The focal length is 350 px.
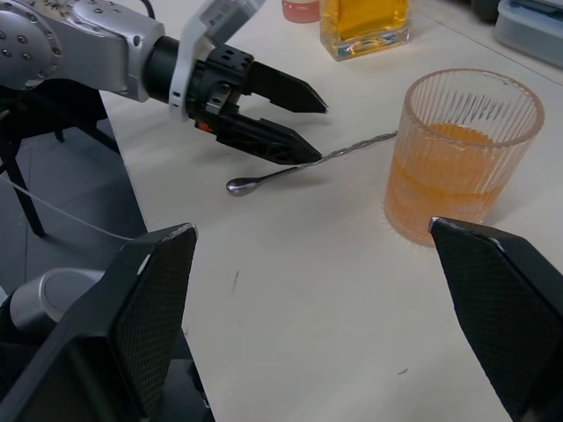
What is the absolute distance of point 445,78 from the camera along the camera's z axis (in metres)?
0.205

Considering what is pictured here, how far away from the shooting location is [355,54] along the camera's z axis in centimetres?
38.3

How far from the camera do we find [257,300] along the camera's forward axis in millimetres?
225

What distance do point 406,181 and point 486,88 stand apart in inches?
2.80

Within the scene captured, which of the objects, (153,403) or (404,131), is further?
(404,131)

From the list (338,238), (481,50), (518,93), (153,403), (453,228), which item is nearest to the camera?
(153,403)

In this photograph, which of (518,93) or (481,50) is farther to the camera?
(481,50)

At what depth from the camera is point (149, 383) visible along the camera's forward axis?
0.068 meters

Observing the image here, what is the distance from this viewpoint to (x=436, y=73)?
0.667ft

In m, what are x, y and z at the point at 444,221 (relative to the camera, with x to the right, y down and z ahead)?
(0.044, 0.003, 0.093)

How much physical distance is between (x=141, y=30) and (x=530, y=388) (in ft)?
0.901

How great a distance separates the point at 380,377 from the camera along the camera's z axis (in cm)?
19.0

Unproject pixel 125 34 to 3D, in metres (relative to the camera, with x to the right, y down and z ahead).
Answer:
(-0.106, -0.118, 0.233)

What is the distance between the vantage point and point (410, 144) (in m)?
0.191

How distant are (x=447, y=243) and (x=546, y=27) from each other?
359mm

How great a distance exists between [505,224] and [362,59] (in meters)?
0.238

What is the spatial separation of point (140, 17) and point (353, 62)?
227 mm

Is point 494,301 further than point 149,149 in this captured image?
No

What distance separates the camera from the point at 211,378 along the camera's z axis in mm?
199

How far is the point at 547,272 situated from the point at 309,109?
0.875 feet

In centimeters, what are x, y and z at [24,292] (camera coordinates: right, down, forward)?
(-28.2, 9.3, 37.6)

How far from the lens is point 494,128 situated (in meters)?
0.202

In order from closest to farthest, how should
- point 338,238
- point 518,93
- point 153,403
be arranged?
point 153,403 → point 518,93 → point 338,238
